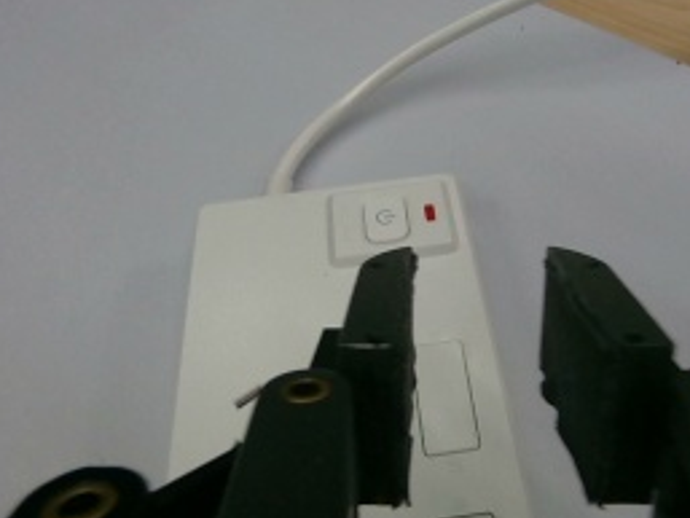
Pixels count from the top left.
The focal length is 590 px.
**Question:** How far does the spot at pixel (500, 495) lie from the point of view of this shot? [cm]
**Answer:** 12.9

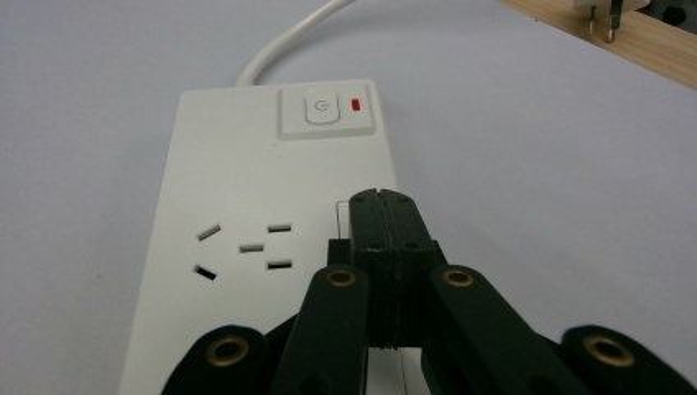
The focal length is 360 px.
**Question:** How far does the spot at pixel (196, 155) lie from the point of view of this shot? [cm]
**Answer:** 13.4

